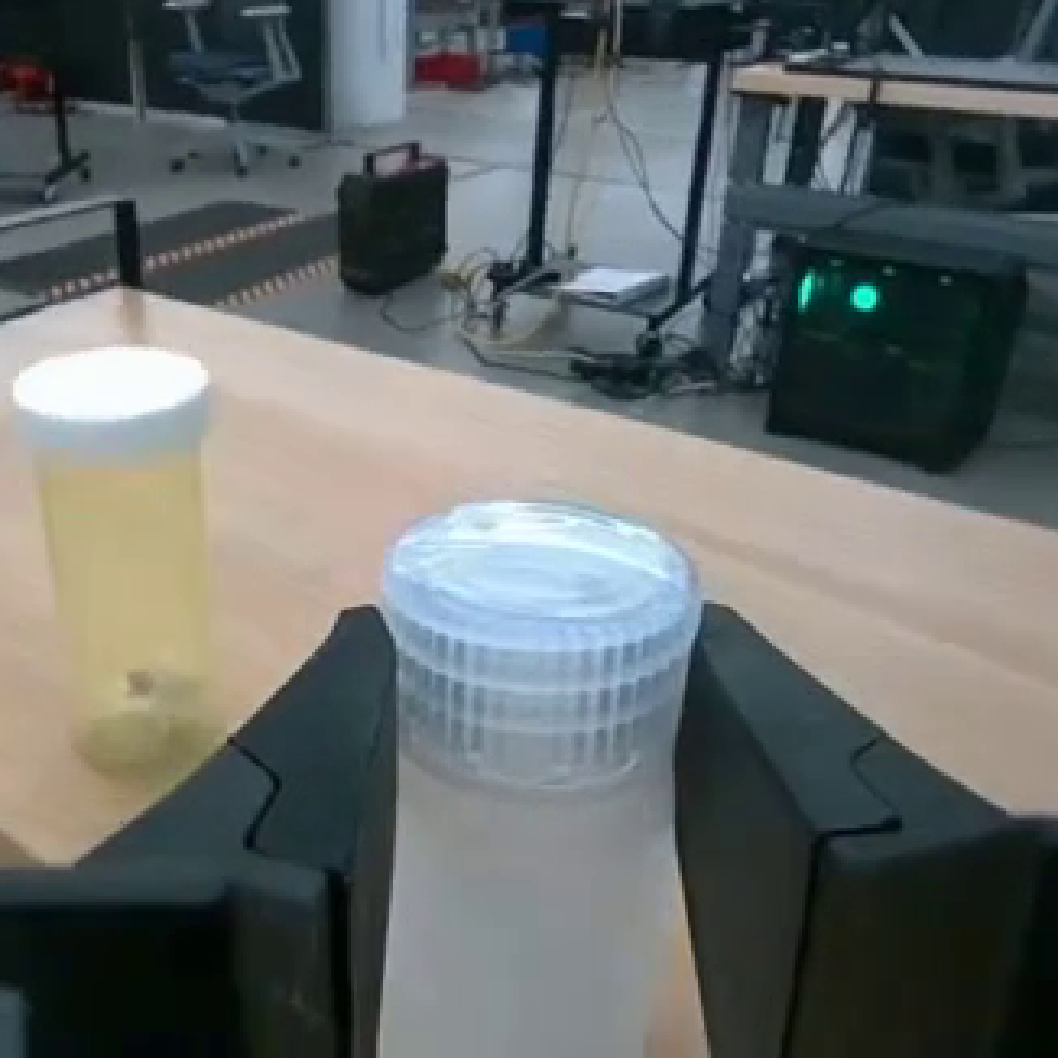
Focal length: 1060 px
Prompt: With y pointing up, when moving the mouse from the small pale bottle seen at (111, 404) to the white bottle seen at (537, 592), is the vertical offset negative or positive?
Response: negative

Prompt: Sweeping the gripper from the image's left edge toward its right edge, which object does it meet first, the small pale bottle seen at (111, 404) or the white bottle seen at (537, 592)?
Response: the small pale bottle

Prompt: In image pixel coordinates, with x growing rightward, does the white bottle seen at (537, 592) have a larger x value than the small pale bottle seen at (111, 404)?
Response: yes

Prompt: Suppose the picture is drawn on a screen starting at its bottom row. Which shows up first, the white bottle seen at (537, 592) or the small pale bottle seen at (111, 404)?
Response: the white bottle

